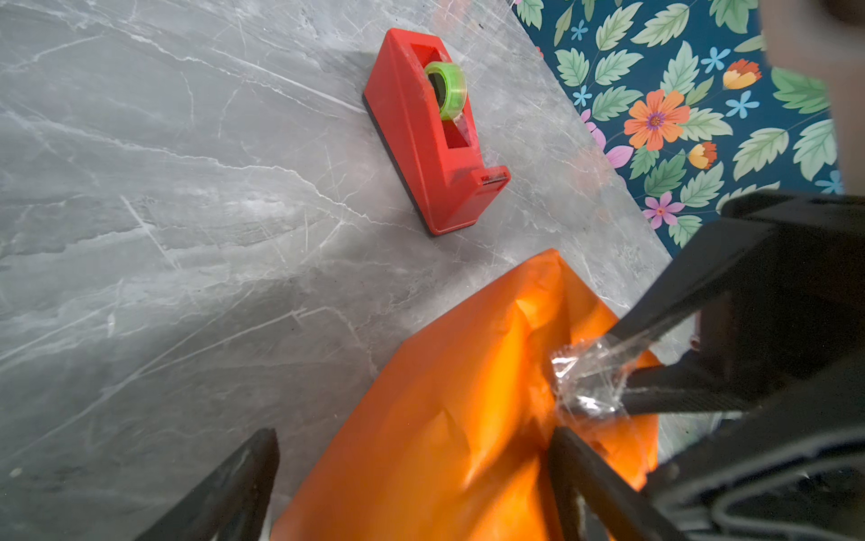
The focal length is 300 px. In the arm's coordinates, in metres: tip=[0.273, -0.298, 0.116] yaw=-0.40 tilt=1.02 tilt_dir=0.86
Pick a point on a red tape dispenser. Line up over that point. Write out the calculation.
Red tape dispenser: at (416, 96)
Spot straight below the gripper: (419, 441)
Gap right in the image ≈ 0.019 m
Gap up in the image ≈ 0.226 m
Image right, in the arm's axes = (cos(yaw), sin(yaw)) = (cos(-0.40), sin(-0.40)) = (0.921, -0.389)
Image up, in the arm's axes = (-sin(yaw), cos(yaw)) = (0.389, 0.921)
Move = gap right × image right + gap up × image up = 0.019 × (0.921, -0.389) + 0.226 × (0.389, 0.921) = (0.105, 0.201) m
Target = tip + move = (0.273, -0.298) + (0.105, 0.201) = (0.378, -0.097) m
Distance to move = √(0.105² + 0.201²) = 0.227 m
Lined up before the move (within 0.02 m)? 0.227 ≥ 0.02, so no
